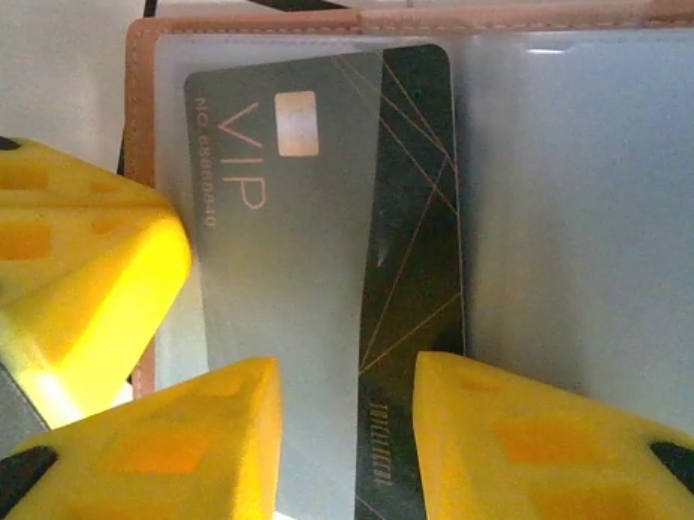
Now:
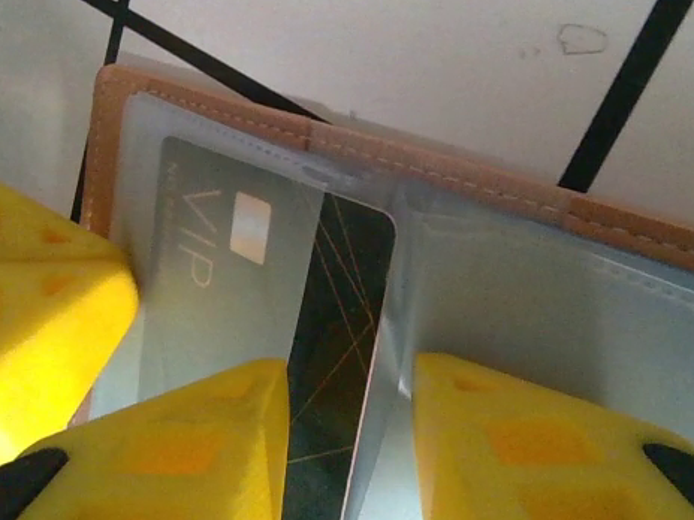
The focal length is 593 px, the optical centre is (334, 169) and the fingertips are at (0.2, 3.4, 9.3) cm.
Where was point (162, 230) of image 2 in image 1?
[201, 172]
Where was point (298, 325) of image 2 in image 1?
[374, 213]
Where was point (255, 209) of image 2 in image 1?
[298, 103]
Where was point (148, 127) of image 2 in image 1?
[177, 68]
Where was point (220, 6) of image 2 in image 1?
out of view
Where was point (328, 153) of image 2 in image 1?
[381, 33]
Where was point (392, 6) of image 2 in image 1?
out of view
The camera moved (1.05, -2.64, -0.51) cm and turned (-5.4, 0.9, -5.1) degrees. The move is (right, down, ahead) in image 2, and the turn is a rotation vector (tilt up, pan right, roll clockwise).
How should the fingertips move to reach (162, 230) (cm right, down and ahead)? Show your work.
In image 1: (201, 172)
Lens distortion: small
Without the rotation = (201, 172) rotated by (5.4, -0.9, 5.1) degrees = (193, 104)
Parallax in y = 104 - 230 = -126 px
Pixels from centre = 104 - 169 = -65 px
Depth = (focal length * move down - pixels from centre * move ahead) / parallax = (593 * (-2.64) - (-65) * (-0.51)) / (-126) = (-1565.52 - 33.15) / (-126) = -1598.67 / (-126) = 12.7 cm
Right of the camera = (x - centre x) * depth / focal length = (162 - 334) * 12.7 / 593 = -3.7 cm
Down from the camera = (y - centre y) * depth / focal length = (230 - 169) * 12.7 / 593 = 1.3 cm
From the fingertips = (right, down, depth) - fingertips = (-3.7, 1.3, 12.7) - (0.2, 3.4, 9.3) = (-3.9, -2.1, 3.4) cm
Would the fingertips close on that exact spot? no
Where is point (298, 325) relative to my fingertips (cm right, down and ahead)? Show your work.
In image 1: (374, 213)
Lens distortion: small
Without the rotation = (374, 213) rotated by (5.4, -0.9, 5.1) degrees = (363, 160)
Parallax in y = 160 - 325 = -165 px
Pixels from centre = 160 - 169 = -9 px
Depth = (focal length * move down - pixels from centre * move ahead) / parallax = (593 * (-2.64) - (-9) * (-0.51)) / (-165) = (-1565.52 - 4.59) / (-165) = -1570.11 / (-165) = 9.5 cm
Right of the camera = (x - centre x) * depth / focal length = (298 - 334) * 9.5 / 593 = -0.6 cm
Down from the camera = (y - centre y) * depth / focal length = (325 - 169) * 9.5 / 593 = 2.5 cm
From the fingertips = (right, down, depth) - fingertips = (-0.6, 2.5, 9.5) - (0.2, 3.4, 9.3) = (-0.8, -0.9, 0.2) cm
Would the fingertips close on that exact spot? maybe
